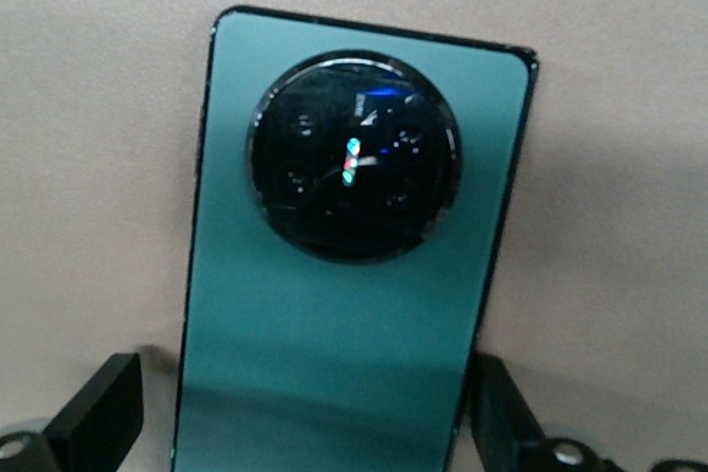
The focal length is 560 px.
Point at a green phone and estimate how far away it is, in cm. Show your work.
Location: (361, 143)
Endpoints: (190, 255), (483, 298)
Size in pixels = sqrt((483 - 190)**2 + (298 - 255)**2) = 296 px
Physical size ~ 6.9 cm
Depth = focal length * physical size / size in pixels = 560 * 6.9 / 296 = 13.1 cm
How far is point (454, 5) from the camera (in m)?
0.126
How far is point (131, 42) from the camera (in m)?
0.134
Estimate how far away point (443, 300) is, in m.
0.128
